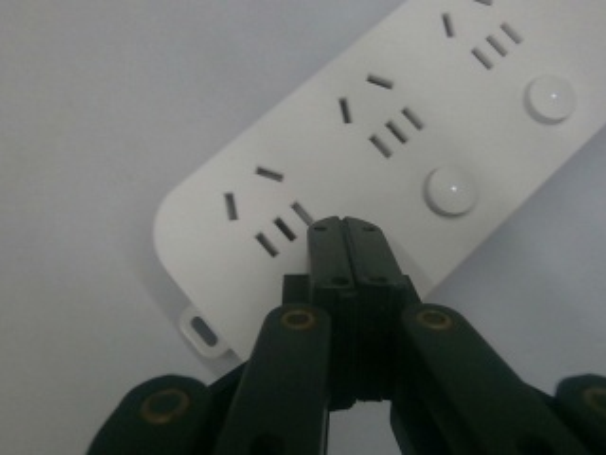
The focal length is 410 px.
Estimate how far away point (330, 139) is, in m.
0.115
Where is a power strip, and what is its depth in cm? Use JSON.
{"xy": [425, 133], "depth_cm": 11.7}
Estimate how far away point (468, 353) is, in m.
0.061
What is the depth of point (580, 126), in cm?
11.9
